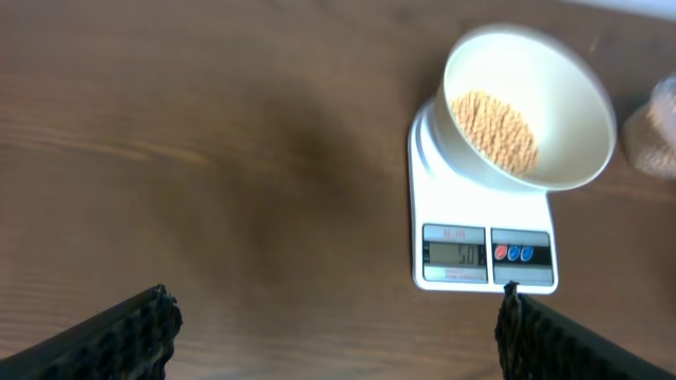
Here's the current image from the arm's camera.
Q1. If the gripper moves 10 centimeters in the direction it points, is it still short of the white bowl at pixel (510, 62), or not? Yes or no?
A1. yes

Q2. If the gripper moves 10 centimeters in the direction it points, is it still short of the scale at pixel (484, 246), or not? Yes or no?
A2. yes

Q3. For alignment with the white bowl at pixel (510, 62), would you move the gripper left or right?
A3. For the white bowl at pixel (510, 62), it's right.

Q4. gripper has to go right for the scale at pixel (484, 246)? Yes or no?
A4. yes

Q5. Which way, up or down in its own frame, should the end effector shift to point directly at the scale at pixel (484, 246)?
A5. You'd move down.

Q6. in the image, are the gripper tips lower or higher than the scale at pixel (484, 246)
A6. The gripper tips are lower in the image.

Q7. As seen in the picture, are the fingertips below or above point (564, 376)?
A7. In the picture, the fingertips are above point (564, 376).

